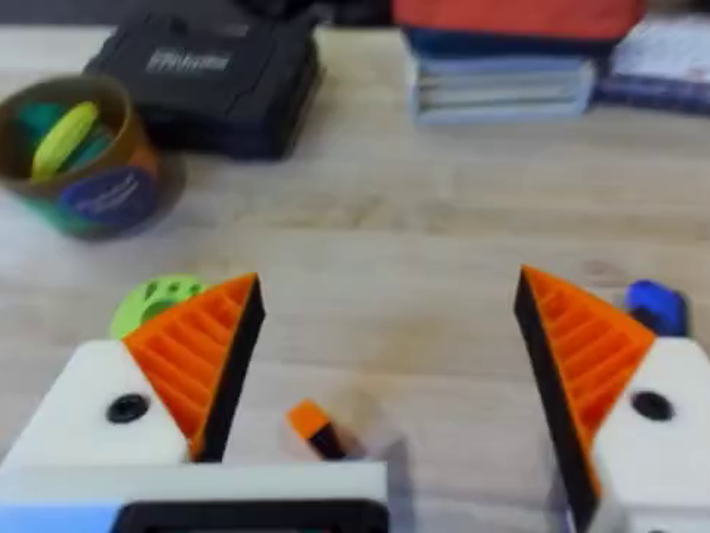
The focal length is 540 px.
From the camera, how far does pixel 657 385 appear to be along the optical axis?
0.12 m

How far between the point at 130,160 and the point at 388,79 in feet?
0.97

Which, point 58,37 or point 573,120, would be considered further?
point 58,37

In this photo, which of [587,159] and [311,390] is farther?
[587,159]

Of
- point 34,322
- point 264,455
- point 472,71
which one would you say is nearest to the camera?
point 264,455

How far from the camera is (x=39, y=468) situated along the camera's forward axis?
105mm

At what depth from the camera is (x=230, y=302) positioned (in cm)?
16.7

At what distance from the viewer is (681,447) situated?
0.11 metres

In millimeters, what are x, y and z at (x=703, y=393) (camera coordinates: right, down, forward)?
(79, 29, 119)

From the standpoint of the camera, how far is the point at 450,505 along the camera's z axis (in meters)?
0.37

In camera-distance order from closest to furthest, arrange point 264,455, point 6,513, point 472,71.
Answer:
1. point 6,513
2. point 264,455
3. point 472,71

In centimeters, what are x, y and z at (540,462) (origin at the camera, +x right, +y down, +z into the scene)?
(13.2, 13.9, 37.9)

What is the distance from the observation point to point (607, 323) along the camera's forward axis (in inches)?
5.84

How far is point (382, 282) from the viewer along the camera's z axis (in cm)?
47.3

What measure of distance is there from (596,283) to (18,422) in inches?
18.97

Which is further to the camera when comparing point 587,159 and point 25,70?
point 25,70

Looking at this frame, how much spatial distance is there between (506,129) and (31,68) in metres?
0.59

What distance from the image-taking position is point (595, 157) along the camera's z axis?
20.56 inches

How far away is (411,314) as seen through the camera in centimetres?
45.3

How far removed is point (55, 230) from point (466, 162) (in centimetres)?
40.4

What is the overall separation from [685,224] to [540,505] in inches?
11.18

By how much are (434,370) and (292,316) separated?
0.13m

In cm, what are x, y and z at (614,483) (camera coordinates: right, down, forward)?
(4.9, 4.1, 9.9)
